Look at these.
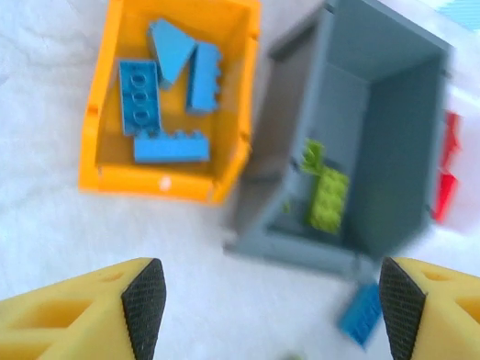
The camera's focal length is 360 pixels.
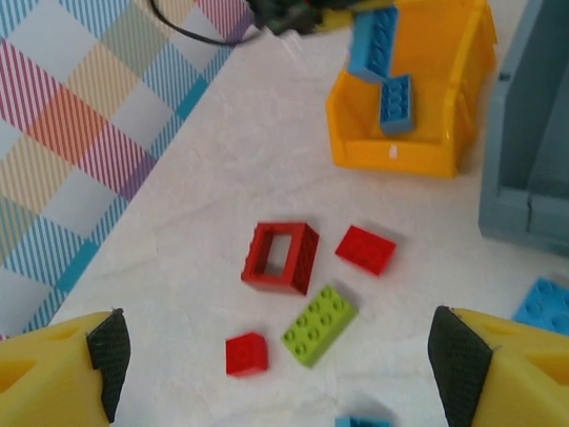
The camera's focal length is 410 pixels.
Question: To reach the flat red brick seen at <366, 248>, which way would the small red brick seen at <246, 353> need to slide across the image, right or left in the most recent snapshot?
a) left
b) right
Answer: b

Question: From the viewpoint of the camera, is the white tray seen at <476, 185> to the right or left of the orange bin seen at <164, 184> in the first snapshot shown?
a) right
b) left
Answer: a

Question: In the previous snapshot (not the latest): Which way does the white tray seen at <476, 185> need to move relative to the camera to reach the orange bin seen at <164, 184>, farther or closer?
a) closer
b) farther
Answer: a

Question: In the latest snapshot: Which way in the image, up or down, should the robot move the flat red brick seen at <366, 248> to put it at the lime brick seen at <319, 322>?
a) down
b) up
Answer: a

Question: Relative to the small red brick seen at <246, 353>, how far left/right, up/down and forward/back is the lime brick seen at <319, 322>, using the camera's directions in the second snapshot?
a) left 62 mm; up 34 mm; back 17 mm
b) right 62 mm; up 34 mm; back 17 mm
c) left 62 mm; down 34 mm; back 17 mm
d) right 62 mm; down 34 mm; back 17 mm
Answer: b

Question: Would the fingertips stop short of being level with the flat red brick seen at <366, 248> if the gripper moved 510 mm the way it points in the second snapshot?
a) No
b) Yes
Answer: a

